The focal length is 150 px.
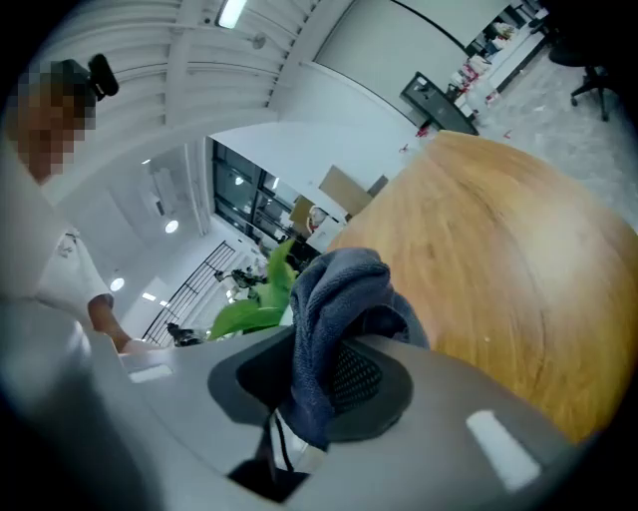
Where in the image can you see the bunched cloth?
[335,300]

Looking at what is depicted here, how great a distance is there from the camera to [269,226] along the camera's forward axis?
5.640 meters

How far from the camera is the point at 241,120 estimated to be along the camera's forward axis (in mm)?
1772

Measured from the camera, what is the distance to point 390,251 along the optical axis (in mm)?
389

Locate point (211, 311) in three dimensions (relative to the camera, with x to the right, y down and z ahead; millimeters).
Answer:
(-4679, 2645, 5686)

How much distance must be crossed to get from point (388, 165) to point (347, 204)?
1203 mm

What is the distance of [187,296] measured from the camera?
17.388 feet

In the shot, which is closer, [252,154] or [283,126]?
[283,126]

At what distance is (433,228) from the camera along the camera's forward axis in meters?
0.277

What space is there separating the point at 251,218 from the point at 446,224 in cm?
640.2

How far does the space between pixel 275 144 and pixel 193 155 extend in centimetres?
330.9

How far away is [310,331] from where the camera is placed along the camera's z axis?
77 mm

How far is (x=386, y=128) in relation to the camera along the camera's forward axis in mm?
2022

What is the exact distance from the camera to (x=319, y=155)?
286.3 centimetres

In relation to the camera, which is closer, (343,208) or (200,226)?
(343,208)

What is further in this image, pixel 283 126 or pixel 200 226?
pixel 200 226

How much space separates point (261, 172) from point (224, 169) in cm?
190.3

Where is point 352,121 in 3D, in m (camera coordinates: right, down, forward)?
(0.648, -2.374, 2.166)
